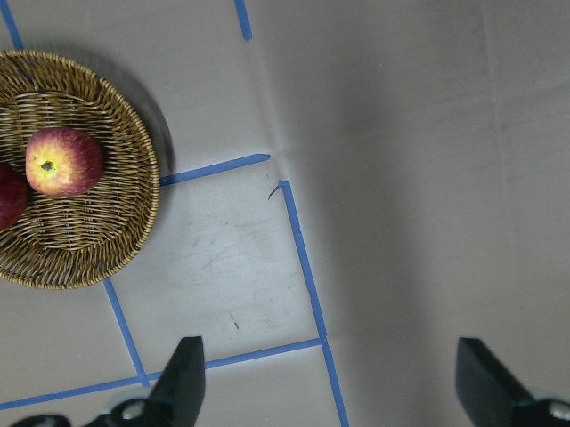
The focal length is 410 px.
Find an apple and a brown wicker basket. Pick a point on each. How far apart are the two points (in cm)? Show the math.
Apple: pixel (64, 156), depth ≈ 39.6 cm
Brown wicker basket: pixel (68, 244), depth ≈ 48.1 cm
Difference across the image ≈ 10.1 cm
Depth difference = 48.1 − 39.6 = 8.5 cm
Straight-line distance = √(difference across the image² + depth difference²) = √(10.1² + 8.5²) = 13.2 cm
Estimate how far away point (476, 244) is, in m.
0.48
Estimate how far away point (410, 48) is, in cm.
42.9
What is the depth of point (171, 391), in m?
0.11
